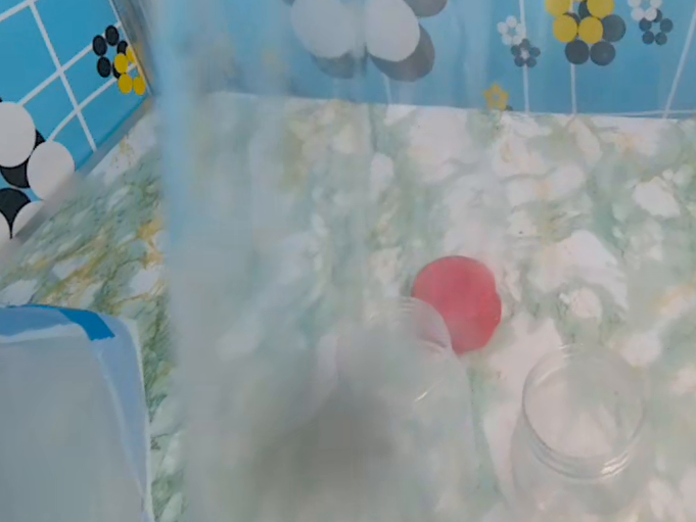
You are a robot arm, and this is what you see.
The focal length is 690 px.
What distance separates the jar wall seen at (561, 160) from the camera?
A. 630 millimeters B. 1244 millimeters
A. 630 millimeters
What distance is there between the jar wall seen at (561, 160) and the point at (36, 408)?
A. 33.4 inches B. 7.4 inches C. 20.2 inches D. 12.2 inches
C. 20.2 inches
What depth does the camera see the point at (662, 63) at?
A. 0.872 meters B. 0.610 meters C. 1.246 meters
B. 0.610 meters
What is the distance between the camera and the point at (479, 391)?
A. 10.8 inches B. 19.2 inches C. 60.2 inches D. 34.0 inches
B. 19.2 inches
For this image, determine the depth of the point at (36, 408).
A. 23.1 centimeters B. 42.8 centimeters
A. 23.1 centimeters
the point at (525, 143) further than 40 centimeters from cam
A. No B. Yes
B. Yes
